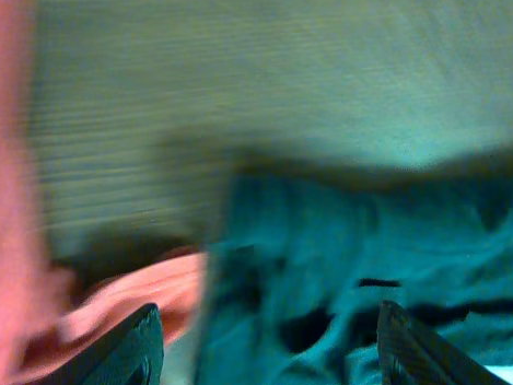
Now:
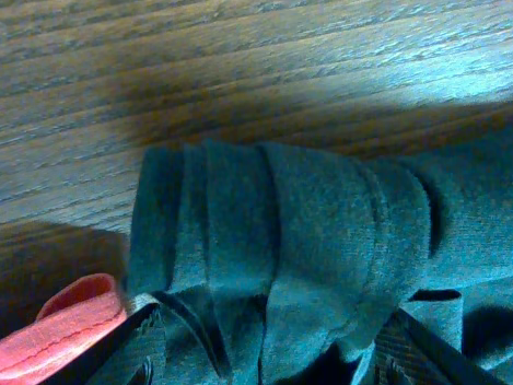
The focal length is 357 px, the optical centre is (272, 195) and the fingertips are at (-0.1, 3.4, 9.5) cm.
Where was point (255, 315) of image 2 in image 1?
[279, 271]
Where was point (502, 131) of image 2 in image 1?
[418, 185]
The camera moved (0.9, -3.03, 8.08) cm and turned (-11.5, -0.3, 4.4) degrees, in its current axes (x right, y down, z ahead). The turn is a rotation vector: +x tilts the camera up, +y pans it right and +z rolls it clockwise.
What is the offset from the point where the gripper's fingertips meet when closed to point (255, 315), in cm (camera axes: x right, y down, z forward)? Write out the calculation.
In image 1: (279, 271)
Lens distortion: small
Corrected for the turn = (279, 271) rotated by (11.5, 0.3, -4.4) degrees = (284, 197)
Disparity in y = 197 - 315 = -118 px
Pixels from centre = 197 - 195 = 2 px
Depth = (focal length * move down - pixels from centre * move ahead) / disparity = (357 * (-3.03) - 2 * 8.08) / (-118) = (-1081.71 - 16.16) / (-118) = -1097.87 / (-118) = 9.3 cm
Right of the camera = (x - centre x) * depth / focal length = (255 - 272) * 9.3 / 357 = -0.4 cm
Down from the camera = (y - centre y) * depth / focal length = (315 - 195) * 9.3 / 357 = 3.1 cm
Offset = (right, down, depth) - fingertips = (-0.4, 3.1, 9.3) - (-0.1, 3.4, 9.5) = (-0.3, -0.3, -0.2) cm
Is that point where the fingertips would close? yes
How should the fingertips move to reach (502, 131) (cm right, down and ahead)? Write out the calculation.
In image 1: (418, 185)
Lens distortion: small
Corrected for the turn = (418, 185) rotated by (11.5, 0.3, -4.4) degrees = (421, 100)
Disparity in x = 421 - 502 = -81 px
Pixels from centre = 421 - 272 = 149 px
Depth = (focal length * move right - pixels from centre * move ahead) / disparity = (357 * 0.9 - 149 * 8.08) / (-81) = (321.3 - 1203.92) / (-81) = -882.62 / (-81) = 10.9 cm
Right of the camera = (x - centre x) * depth / focal length = (502 - 272) * 10.9 / 357 = 7.0 cm
Down from the camera = (y - centre y) * depth / focal length = (131 - 195) * 10.9 / 357 = -2.0 cm
Offset = (right, down, depth) - fingertips = (7.0, -2.0, 10.9) - (-0.1, 3.4, 9.5) = (7.1, -5.4, 1.4) cm
Is that point where the fingertips would close? no
